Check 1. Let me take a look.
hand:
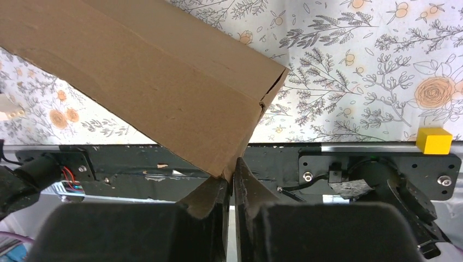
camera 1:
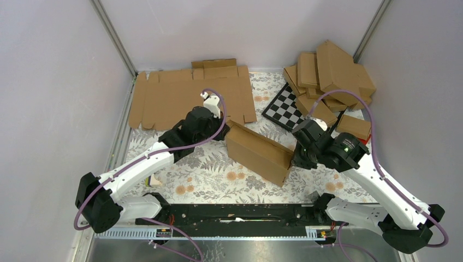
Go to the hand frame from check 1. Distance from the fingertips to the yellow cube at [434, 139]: 0.276 m.
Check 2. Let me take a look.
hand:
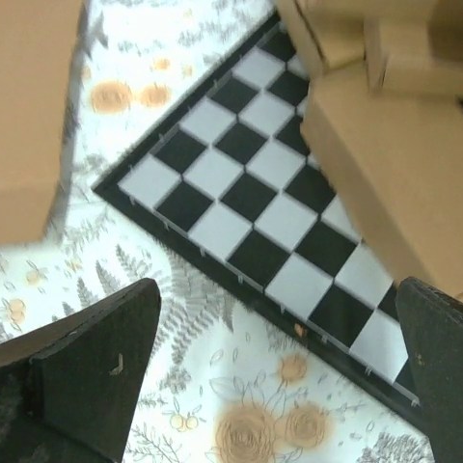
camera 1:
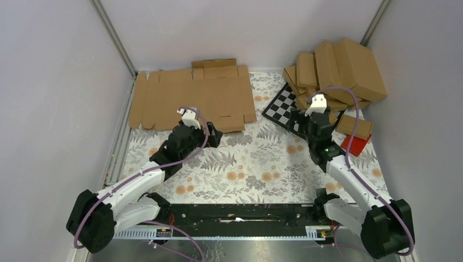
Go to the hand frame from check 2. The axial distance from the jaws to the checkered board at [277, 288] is 0.081 m.
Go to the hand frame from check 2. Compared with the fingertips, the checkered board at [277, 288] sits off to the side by 0.001 m to the left.
